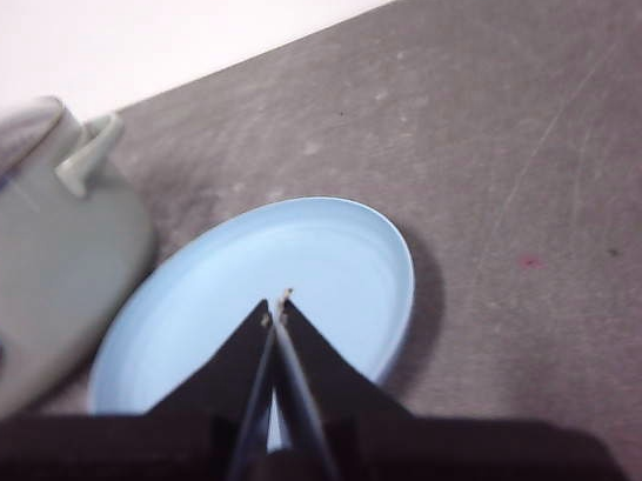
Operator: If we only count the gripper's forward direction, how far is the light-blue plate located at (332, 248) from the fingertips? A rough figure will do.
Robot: Roughly 19cm.
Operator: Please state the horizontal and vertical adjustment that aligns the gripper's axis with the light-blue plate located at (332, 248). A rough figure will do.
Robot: Right: 4cm, down: 7cm.
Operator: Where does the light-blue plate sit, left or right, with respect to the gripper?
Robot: Right.
